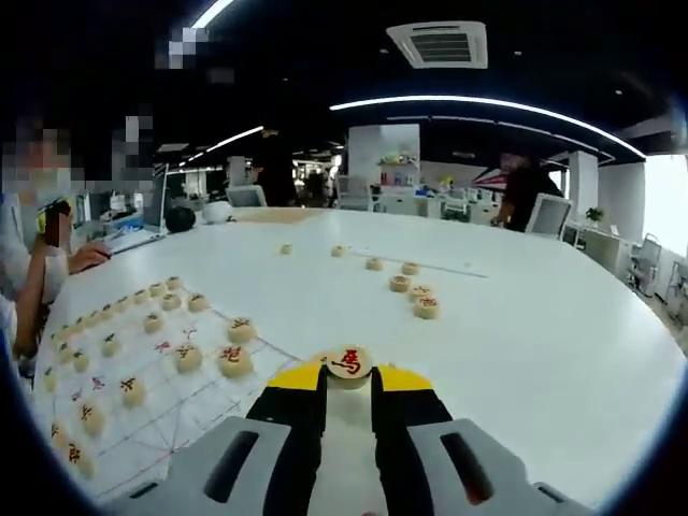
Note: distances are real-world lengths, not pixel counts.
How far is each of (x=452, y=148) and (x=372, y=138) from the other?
1.846m

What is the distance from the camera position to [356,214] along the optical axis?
0.944 meters

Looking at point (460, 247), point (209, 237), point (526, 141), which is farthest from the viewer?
point (526, 141)

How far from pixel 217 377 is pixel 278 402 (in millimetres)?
105

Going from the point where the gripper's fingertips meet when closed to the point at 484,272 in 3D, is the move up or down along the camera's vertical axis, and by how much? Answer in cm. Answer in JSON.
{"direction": "up", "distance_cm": 3.6}

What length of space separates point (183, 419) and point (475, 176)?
5.595m

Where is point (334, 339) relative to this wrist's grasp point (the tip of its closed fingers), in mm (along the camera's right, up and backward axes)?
(-23, -14, -67)

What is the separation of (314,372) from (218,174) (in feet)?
19.534

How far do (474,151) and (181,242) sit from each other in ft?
18.273

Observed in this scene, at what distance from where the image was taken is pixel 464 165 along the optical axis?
436.3 centimetres

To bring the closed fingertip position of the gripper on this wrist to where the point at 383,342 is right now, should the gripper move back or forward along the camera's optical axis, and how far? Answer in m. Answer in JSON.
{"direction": "forward", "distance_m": 0.062}

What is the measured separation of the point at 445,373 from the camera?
0.148 m

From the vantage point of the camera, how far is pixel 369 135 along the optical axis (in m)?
4.502

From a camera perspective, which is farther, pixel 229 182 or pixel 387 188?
pixel 229 182

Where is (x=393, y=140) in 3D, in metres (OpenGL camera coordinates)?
(0.859, 2.239, -3.746)

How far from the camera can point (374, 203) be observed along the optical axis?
123.69 inches

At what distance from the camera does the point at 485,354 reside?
6.34 inches

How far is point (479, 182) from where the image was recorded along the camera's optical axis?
433.4 cm

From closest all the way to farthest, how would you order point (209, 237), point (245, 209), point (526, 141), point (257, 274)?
point (257, 274) → point (209, 237) → point (245, 209) → point (526, 141)

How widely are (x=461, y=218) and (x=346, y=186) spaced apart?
259.4cm

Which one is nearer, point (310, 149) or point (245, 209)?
point (245, 209)

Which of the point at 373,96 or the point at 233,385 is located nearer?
the point at 233,385

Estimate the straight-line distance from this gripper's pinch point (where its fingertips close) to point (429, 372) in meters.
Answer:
0.064

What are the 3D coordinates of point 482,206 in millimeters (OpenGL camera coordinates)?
(1708, 686, -2477)

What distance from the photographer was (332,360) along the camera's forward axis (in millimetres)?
111

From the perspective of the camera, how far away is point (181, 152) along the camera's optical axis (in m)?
4.253

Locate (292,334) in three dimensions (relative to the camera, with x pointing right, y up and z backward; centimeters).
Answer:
(-5.1, -6.8, -19.9)
